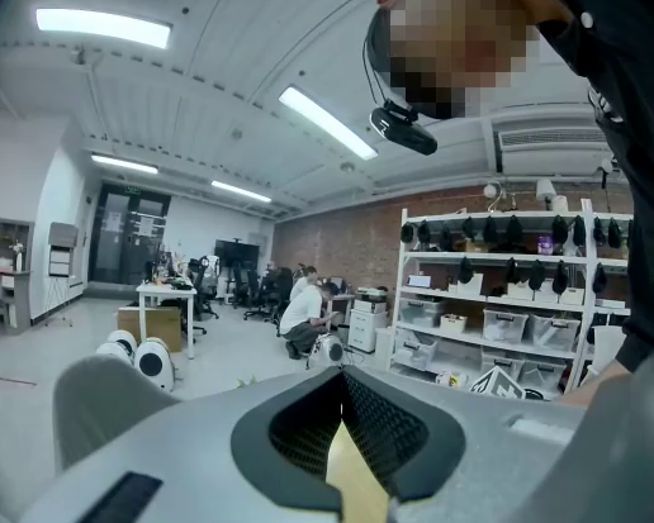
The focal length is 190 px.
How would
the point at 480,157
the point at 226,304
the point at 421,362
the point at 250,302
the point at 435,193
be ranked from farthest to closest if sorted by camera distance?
the point at 226,304 → the point at 250,302 → the point at 435,193 → the point at 480,157 → the point at 421,362

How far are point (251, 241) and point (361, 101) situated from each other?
15.092ft

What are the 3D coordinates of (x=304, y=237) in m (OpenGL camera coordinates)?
(-0.569, 0.617, -4.871)

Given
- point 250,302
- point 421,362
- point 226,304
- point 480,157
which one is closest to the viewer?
point 421,362

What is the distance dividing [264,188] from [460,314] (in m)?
4.514

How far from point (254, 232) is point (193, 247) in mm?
1717

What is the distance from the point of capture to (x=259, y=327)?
3351mm

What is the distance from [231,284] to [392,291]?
438.7 cm

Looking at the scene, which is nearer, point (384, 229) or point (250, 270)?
point (384, 229)

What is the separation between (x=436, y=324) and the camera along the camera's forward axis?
196.8 cm

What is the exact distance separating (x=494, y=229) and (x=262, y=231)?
214.82 inches

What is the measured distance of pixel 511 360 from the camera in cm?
119.8

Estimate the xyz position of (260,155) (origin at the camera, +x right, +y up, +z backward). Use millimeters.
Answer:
(-1138, 1801, -2961)

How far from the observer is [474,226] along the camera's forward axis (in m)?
1.779

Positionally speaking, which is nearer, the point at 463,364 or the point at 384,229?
the point at 463,364

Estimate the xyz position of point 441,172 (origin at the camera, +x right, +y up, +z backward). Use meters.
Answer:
(1.853, 1.484, -2.680)

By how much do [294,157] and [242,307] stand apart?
3.811 meters

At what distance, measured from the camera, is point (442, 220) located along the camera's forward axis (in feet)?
6.320

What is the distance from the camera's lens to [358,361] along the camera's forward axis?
2312mm

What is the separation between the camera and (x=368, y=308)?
267.3 centimetres

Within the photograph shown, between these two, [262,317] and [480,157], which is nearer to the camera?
[480,157]

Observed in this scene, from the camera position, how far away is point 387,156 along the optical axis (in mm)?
2613

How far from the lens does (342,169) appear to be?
2.407 m
